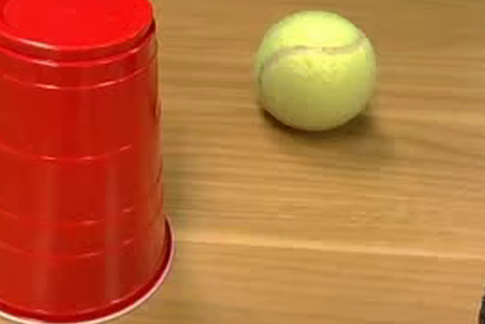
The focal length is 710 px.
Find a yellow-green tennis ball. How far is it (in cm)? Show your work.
Position in the image: (317, 58)
Edge pixels: (256, 70), (375, 70)
Span in the image = 375 - 256 = 119 px
Real span ≈ 6.1 cm
Distance from the camera = focal length · real span / span in the image = 710 · 6.1 / 119 = 36.4 cm
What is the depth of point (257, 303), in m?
0.285
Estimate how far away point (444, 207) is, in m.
0.343
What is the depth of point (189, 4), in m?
0.512
